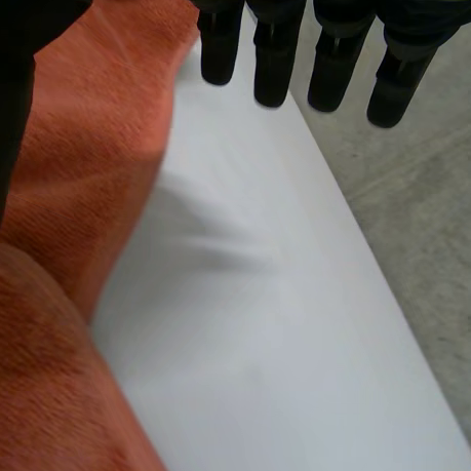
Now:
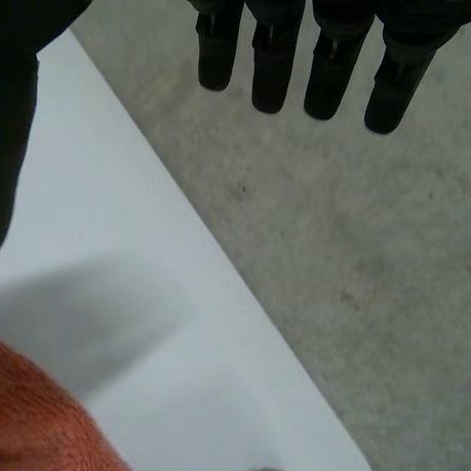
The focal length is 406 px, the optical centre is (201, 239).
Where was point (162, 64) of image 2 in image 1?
[402, 155]
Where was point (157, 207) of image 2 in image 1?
[377, 325]
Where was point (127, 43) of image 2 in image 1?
[362, 128]
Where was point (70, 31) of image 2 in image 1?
[298, 109]
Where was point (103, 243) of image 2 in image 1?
[325, 369]
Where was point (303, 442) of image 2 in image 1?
out of view
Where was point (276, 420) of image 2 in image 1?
out of view
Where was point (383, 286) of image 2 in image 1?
out of view
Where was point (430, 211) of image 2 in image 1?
out of view
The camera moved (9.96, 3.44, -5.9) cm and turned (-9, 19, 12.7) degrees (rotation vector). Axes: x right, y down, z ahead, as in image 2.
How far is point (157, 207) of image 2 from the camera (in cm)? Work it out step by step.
Match in image 1: (377, 325)
Lens distortion: small
Without the rotation = (377, 325) rotated by (9, -19, -12.7) degrees = (238, 233)
Shift in x = 238 − 157 = 81 px
Pixels from centre = 238 − 201 = 37 px
Depth = (focal length × move right − pixels from centre × move ahead) / shift = (406 × 9.96 − 37 × (-5.9)) / 81 = (4043.76 − (-218.3)) / 81 = 4262.06 / 81 = 52.6 cm
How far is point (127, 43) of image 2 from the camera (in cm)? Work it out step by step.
Match in image 1: (362, 128)
Lens distortion: small
Without the rotation = (362, 128) rotated by (9, -19, -12.7) degrees = (191, 47)
Shift in x = 191 − 127 = 64 px
Pixels from centre = 191 − 201 = -10 px
Depth = (focal length × move right − pixels from centre × move ahead) / shift = (406 × 9.96 − (-10) × (-5.9)) / 64 = (4043.76 − 59) / 64 = 3984.76 / 64 = 62.3 cm
